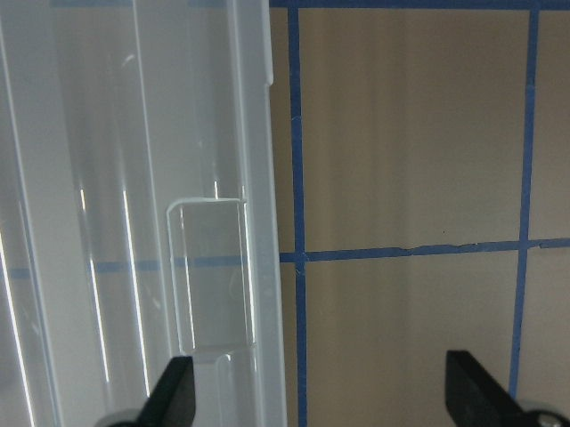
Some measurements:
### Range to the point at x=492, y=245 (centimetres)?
About 43.4 cm from the camera.

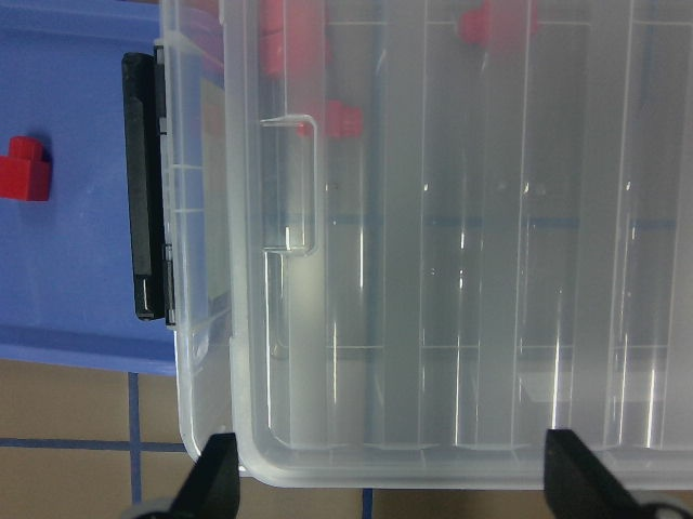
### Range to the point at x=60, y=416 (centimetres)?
About 51.0 cm from the camera.

